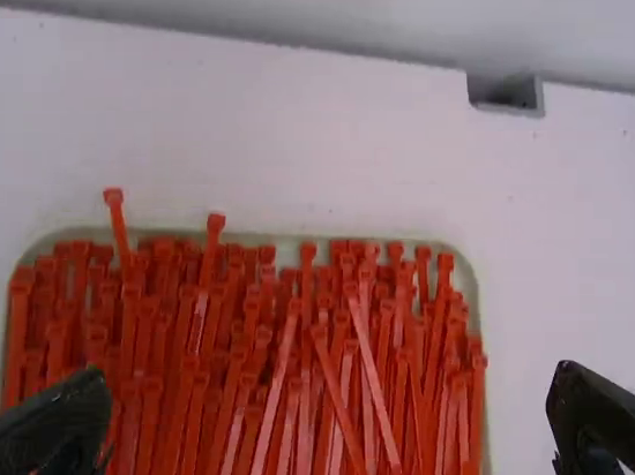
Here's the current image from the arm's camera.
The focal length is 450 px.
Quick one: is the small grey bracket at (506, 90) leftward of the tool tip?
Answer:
no
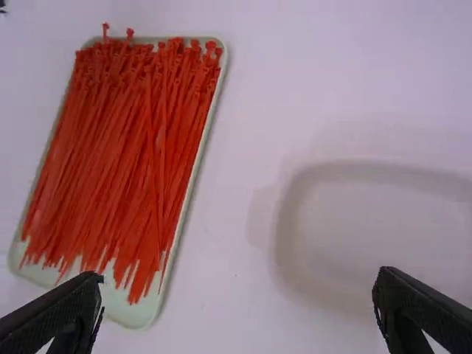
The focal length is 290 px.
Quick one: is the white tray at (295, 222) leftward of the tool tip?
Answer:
no
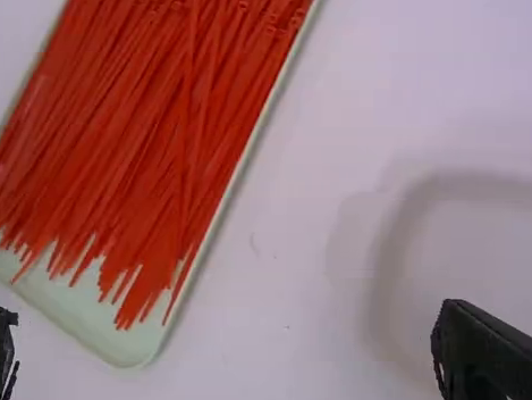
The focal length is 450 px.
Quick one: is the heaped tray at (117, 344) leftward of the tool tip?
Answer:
yes
